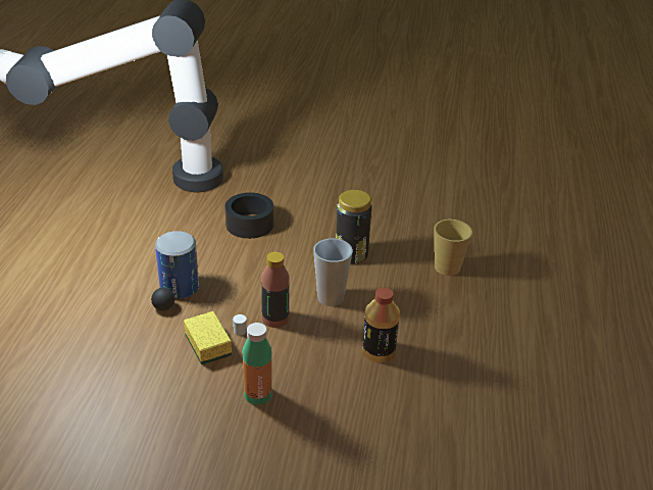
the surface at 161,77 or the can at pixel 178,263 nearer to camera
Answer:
the can at pixel 178,263
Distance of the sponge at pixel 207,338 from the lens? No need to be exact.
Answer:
about 1.4 meters
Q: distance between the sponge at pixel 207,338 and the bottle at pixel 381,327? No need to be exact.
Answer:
about 0.3 meters
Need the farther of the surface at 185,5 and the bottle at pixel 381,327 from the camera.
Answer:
the surface at 185,5
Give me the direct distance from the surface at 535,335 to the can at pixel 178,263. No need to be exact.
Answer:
about 0.7 meters
